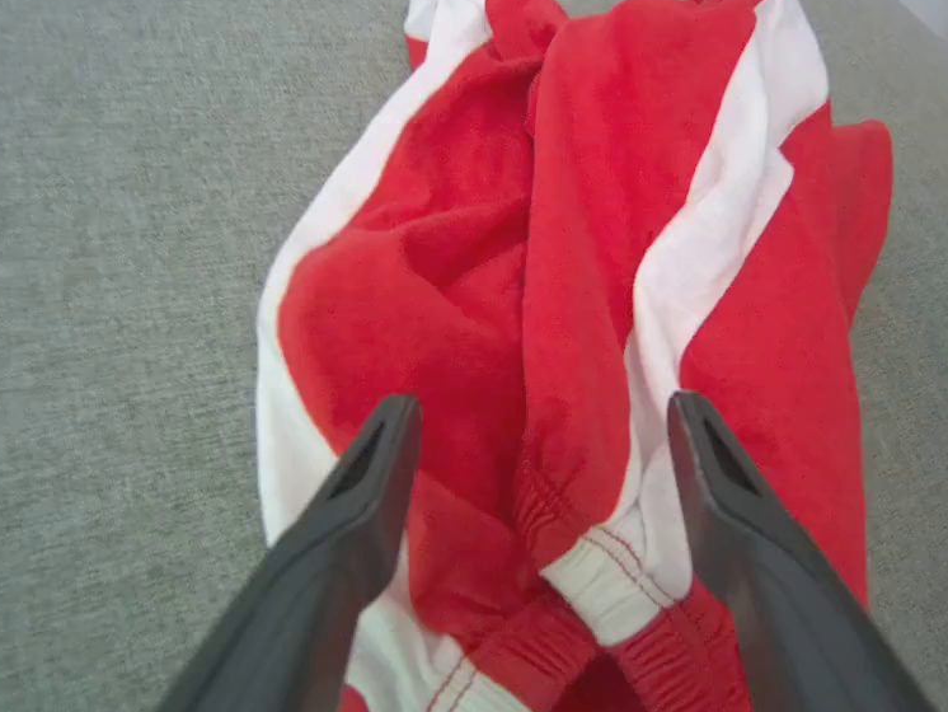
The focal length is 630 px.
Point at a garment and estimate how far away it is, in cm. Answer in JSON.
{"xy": [586, 239], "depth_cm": 16.0}
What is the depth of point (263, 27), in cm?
21.2
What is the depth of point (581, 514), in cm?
12.5
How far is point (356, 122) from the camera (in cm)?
20.0
